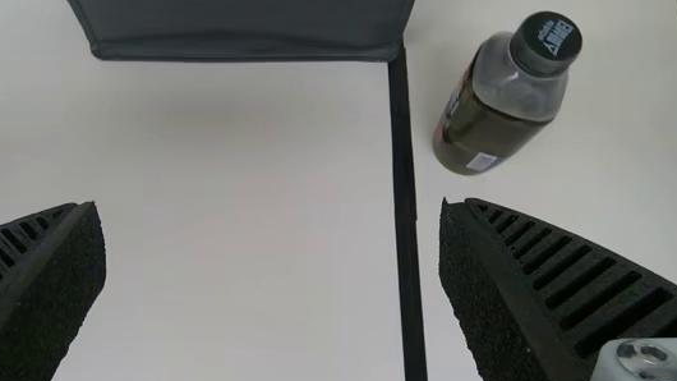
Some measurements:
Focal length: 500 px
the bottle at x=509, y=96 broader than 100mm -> No
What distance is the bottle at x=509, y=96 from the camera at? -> About 335mm from the camera.
